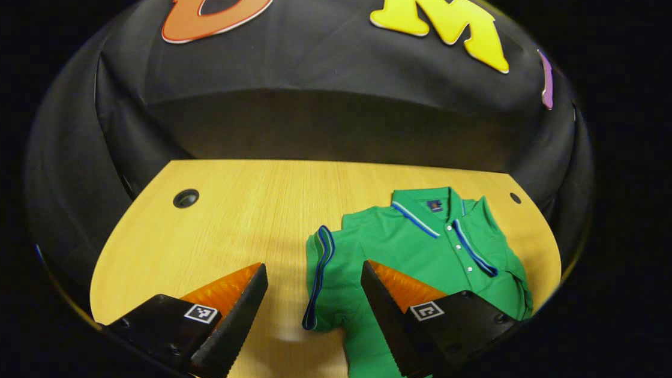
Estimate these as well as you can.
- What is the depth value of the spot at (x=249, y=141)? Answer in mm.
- It's 342 millimetres away.
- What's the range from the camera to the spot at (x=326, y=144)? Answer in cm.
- 37.3 centimetres from the camera.
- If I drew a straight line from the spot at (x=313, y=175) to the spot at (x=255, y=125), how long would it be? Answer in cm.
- I get 16.0 centimetres.
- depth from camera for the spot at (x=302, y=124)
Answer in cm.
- About 32.6 centimetres from the camera.
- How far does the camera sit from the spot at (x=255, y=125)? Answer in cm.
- Approximately 31.2 centimetres.
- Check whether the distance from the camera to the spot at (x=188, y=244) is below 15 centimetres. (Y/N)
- N
